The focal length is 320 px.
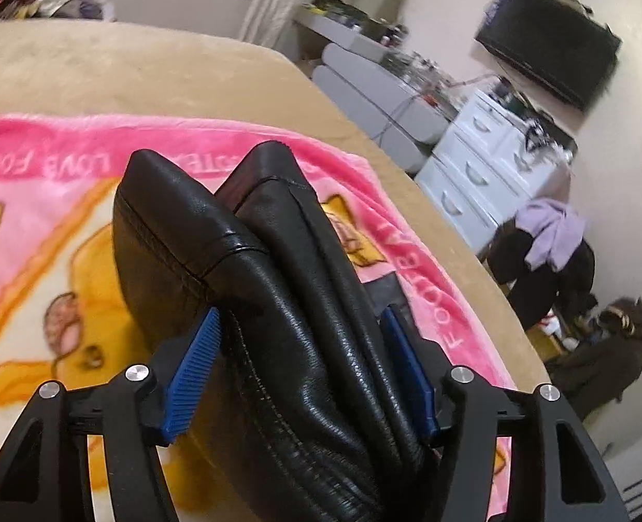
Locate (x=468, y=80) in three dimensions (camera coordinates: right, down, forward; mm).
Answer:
(906, -1053, 1544)

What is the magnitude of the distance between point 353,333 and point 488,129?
4.984ft

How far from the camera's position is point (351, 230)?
1.842 ft

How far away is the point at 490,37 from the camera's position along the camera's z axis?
1.279 metres

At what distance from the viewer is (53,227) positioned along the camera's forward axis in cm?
30.1

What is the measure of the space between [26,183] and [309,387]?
0.496 meters

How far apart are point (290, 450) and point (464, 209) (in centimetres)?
150.7

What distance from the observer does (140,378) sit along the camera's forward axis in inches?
2.66

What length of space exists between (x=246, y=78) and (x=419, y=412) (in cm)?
109.3

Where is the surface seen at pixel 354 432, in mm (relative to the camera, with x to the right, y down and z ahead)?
(10, 49, 81)

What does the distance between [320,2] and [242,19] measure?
0.709 meters

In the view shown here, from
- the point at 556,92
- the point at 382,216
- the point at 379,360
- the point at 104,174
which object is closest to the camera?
the point at 379,360

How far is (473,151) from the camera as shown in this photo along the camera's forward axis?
132.6cm

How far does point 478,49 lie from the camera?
1449 millimetres

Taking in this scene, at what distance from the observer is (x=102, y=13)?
1.244m

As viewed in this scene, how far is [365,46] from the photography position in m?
1.808

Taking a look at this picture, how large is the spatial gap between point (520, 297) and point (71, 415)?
1.330 meters

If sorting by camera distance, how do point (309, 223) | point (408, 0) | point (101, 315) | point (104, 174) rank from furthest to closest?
1. point (408, 0)
2. point (104, 174)
3. point (101, 315)
4. point (309, 223)

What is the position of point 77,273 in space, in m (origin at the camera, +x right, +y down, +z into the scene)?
(-0.277, 0.021, 0.289)

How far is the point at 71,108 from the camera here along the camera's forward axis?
0.455m

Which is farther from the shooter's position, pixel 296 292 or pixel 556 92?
pixel 556 92

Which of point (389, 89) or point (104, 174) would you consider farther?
point (389, 89)

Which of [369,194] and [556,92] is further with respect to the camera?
[556,92]
